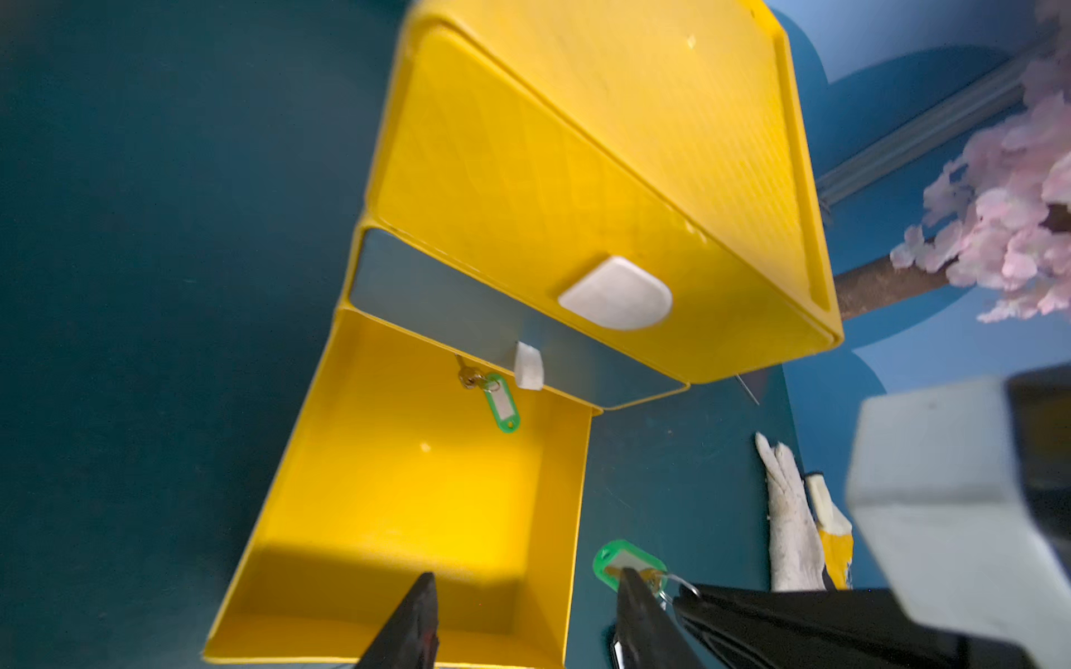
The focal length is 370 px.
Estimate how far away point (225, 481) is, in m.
0.21
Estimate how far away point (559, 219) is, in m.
0.12
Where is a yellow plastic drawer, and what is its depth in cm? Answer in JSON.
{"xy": [407, 491], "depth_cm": 25.7}
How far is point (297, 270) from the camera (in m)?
0.26
